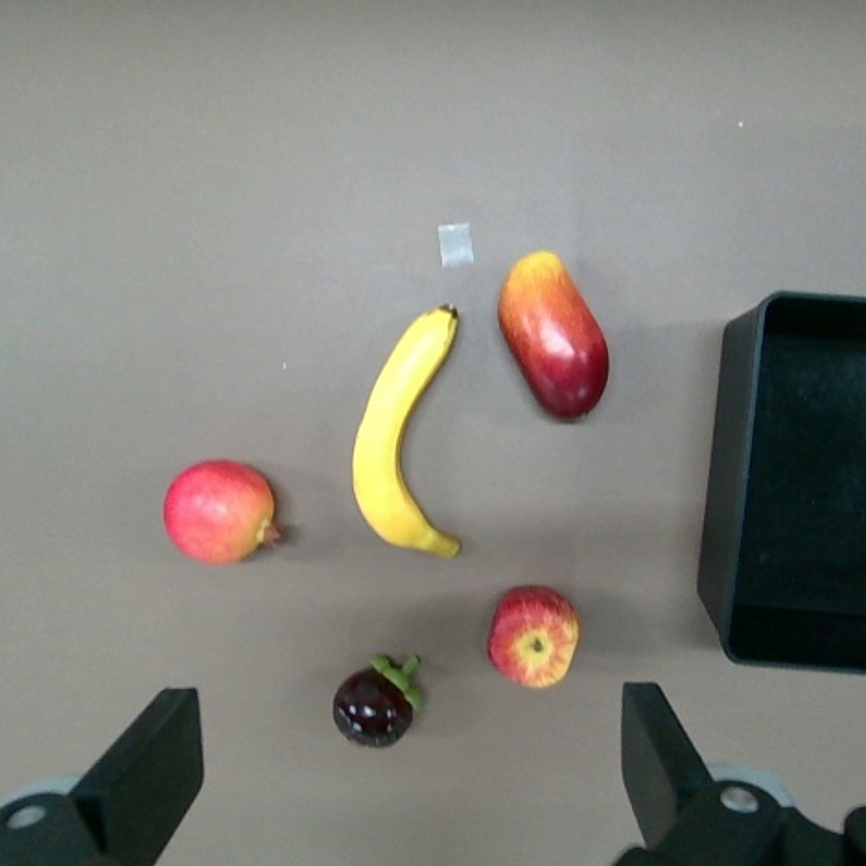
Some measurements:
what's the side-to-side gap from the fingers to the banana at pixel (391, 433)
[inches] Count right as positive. -1.6
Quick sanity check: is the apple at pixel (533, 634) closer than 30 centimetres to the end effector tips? no
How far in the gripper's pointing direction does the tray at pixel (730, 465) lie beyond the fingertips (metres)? 0.323
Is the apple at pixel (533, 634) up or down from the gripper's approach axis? down
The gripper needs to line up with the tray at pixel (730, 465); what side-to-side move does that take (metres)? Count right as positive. +0.193
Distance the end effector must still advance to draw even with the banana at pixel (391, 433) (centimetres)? 36.3
